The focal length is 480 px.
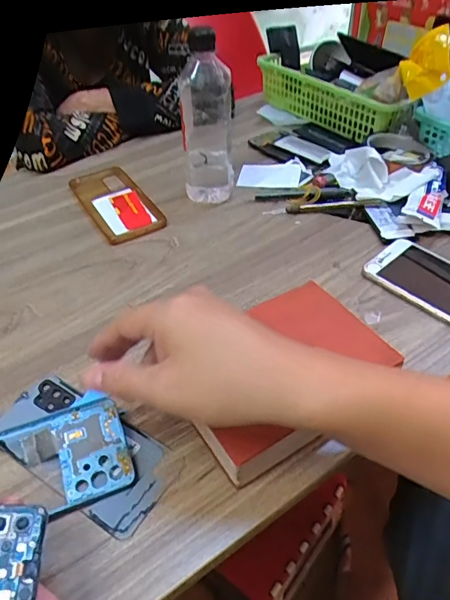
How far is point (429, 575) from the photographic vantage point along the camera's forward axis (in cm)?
48.3

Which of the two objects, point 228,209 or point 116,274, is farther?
point 228,209

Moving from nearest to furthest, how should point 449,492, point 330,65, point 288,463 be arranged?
point 449,492 → point 288,463 → point 330,65

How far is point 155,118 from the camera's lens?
2.467 ft

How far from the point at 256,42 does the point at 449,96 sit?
330 mm

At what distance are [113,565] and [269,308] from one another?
0.227 m

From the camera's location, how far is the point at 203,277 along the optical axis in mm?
511

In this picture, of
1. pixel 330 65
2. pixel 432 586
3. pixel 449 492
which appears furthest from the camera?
pixel 330 65

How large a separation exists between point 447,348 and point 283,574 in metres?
0.545

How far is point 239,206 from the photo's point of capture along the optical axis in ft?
2.022

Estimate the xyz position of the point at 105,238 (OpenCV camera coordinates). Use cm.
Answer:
(-14.2, -7.3, 56.9)

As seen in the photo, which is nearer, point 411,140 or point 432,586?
point 432,586

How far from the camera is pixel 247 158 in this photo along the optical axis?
28.28 inches

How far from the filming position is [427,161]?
61.8 centimetres

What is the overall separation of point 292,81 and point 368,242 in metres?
0.362

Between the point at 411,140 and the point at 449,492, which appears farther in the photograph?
the point at 411,140

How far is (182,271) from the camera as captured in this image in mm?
522

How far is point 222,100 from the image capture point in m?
0.535

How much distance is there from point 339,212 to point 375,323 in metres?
0.184

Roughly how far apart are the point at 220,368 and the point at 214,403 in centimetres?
2.1

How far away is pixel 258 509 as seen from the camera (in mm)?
337

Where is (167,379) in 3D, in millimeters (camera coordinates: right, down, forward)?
(-34, 47, 283)

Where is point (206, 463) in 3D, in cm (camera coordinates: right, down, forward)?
(-1.4, 12.3, 36.1)
